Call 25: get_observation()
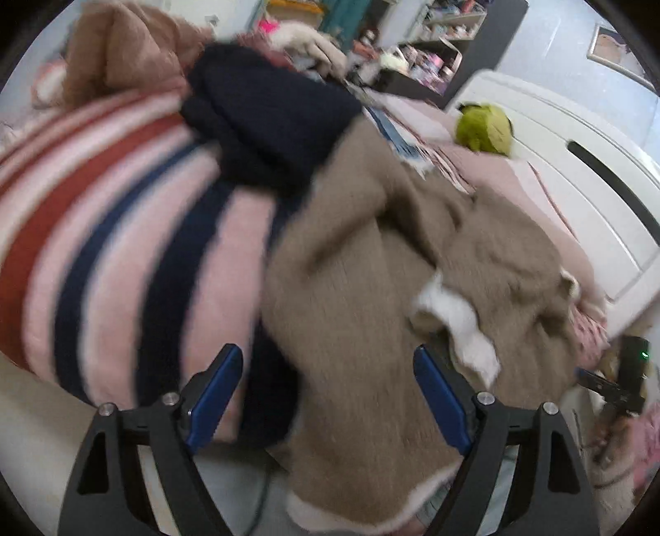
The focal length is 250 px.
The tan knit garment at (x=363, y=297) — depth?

14 centimeters

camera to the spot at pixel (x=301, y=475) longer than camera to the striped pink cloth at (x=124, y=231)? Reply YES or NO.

NO

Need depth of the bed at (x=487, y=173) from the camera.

55 centimeters

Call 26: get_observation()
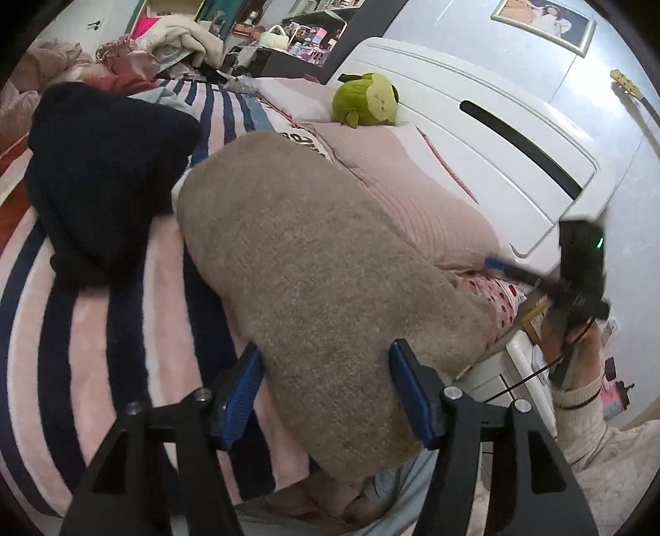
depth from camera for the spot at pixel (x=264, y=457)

14 centimeters

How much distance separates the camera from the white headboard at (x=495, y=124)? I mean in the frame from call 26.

59 centimeters

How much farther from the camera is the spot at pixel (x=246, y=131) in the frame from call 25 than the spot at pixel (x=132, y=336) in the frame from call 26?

7 centimeters

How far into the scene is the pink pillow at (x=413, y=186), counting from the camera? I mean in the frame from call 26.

48 centimeters

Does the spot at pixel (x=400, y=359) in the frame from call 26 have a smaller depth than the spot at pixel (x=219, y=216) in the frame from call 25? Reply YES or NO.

YES

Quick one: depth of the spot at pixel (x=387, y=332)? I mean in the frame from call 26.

12 centimeters

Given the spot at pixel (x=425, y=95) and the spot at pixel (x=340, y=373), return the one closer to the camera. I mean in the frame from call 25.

The spot at pixel (x=340, y=373)

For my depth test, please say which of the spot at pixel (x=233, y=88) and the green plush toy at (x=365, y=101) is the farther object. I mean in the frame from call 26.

The spot at pixel (x=233, y=88)

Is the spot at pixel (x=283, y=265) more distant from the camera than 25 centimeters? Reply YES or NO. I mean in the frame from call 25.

NO

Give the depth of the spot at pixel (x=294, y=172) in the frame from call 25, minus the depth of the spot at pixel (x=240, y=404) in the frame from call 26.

14 centimeters

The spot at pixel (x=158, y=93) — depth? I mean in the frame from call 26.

27 centimeters

